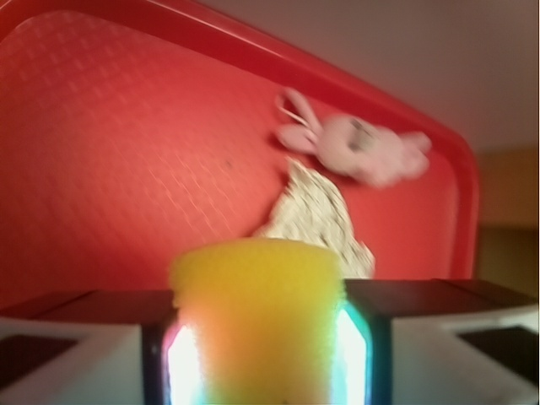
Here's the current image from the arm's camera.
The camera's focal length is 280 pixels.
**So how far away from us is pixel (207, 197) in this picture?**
16.2 cm.

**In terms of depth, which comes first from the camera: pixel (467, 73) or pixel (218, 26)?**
Pixel (218, 26).

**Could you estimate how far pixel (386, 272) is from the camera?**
22.8 cm.

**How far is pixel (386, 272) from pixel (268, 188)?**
12.9 cm.

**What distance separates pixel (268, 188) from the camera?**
17.9 cm.

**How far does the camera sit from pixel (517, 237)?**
27.2 cm.

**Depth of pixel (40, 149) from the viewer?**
12.7 cm.

